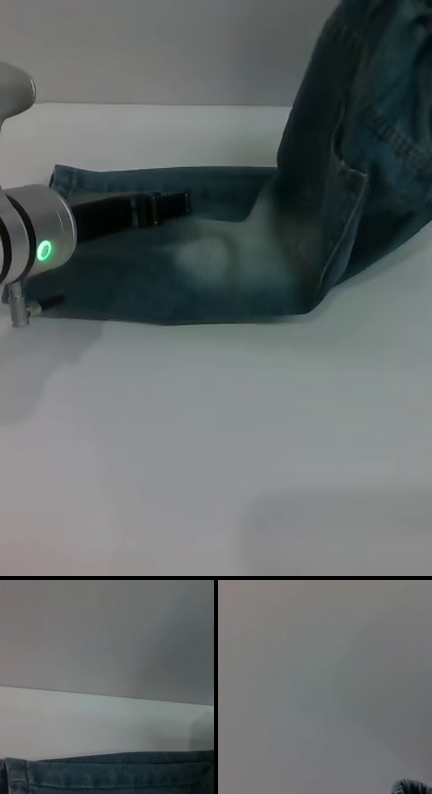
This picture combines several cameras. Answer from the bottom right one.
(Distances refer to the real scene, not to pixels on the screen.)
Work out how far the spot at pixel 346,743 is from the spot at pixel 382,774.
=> around 5.9 cm
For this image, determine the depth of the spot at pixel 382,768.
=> around 33.0 cm
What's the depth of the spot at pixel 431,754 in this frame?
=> around 29.7 cm
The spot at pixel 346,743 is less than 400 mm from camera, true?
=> yes
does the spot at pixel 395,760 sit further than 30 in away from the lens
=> no
